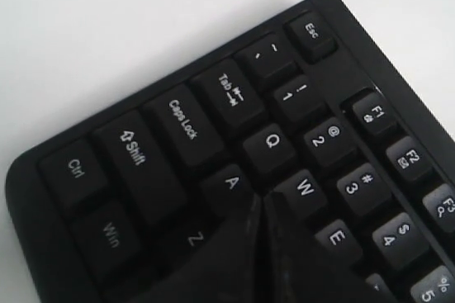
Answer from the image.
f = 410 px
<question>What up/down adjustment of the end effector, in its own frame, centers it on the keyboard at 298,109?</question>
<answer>Up: 31mm</answer>
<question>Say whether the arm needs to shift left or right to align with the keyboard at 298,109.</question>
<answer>Right</answer>
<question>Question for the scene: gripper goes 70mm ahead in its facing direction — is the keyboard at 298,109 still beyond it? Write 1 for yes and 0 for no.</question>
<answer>0</answer>
